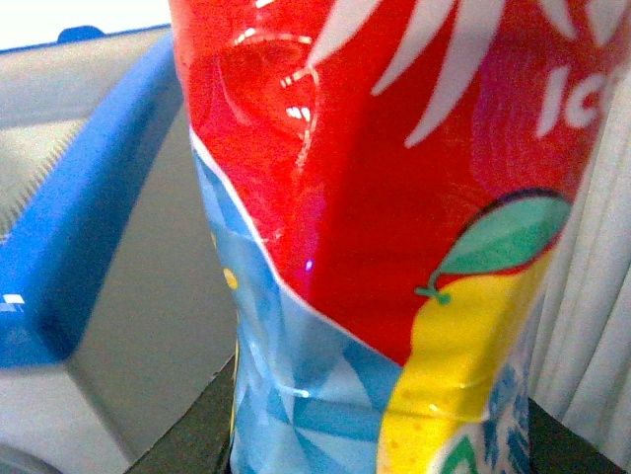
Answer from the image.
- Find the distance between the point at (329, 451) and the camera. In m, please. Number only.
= 0.06
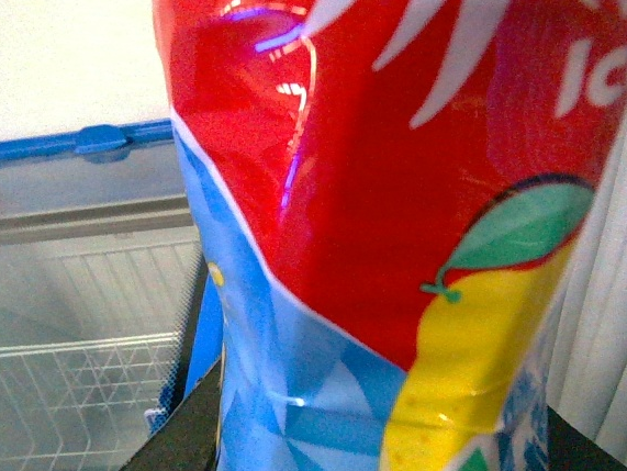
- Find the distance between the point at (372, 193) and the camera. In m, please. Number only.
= 0.06
